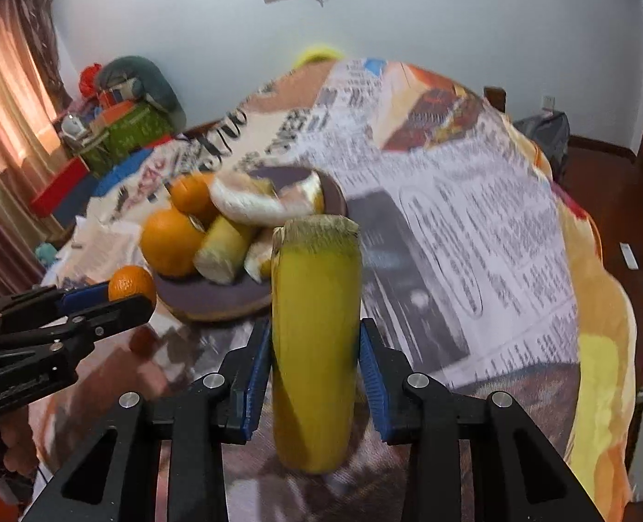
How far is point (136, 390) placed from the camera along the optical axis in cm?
16.9

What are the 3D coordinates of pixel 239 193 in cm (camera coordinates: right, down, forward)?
(-6.2, -5.1, 20.7)

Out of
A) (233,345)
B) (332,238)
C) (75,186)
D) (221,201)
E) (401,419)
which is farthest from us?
(75,186)

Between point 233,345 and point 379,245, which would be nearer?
point 233,345

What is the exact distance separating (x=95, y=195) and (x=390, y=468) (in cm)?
116.0

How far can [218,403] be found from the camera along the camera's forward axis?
2.72 inches

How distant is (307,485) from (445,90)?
58.0 cm

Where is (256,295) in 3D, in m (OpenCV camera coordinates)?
(-0.047, 0.025, 0.201)

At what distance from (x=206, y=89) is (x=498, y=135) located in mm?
1560

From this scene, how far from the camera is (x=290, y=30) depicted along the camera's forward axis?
3.391ft

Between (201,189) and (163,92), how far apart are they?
61.87 inches

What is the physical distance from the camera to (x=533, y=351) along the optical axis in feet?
0.49

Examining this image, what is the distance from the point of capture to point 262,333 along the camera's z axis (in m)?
0.10

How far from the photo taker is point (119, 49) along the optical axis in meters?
1.05

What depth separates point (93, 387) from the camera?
0.569ft

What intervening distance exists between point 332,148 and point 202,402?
35.6 cm

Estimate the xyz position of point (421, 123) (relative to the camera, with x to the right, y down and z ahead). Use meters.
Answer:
(0.143, -0.194, 0.356)

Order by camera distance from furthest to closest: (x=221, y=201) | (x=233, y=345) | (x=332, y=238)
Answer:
(x=221, y=201) > (x=233, y=345) > (x=332, y=238)

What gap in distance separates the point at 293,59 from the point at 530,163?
1.30 m

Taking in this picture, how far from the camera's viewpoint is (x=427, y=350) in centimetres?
16.0

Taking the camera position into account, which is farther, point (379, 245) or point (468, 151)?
point (468, 151)

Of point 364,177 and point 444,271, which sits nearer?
point 444,271

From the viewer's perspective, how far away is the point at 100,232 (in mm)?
367
